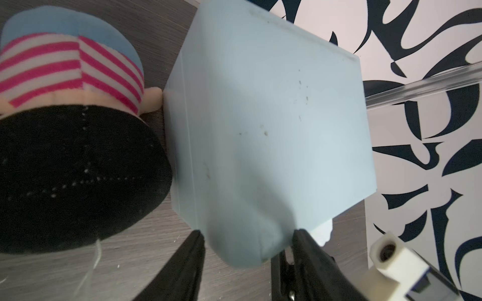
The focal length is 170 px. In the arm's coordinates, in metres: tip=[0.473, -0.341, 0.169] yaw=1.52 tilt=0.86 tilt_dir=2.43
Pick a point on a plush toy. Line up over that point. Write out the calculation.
Plush toy: at (86, 177)
Where the gripper would land: (244, 240)
Gap right in the picture ~ -0.077 m
Gap up in the picture ~ 0.033 m
Picture right, in the arm's axes = (cos(yaw), sin(yaw)) = (cos(1.52), sin(1.52)) = (0.051, 0.999)
Picture up, in the arm's axes = (-sin(yaw), cos(yaw)) = (-0.999, 0.051)
Move = gap right * picture right + gap up * picture up = -0.077 * (0.051, 0.999) + 0.033 * (-0.999, 0.051) = (-0.037, -0.075) m
New position = tip + move = (0.473, -0.341) + (-0.037, -0.075) = (0.436, -0.416) m
Distance to move = sqrt((-0.037)**2 + (-0.075)**2) = 0.084 m
Lined up before moving (within 0.02 m)? 0.084 >= 0.02, so no
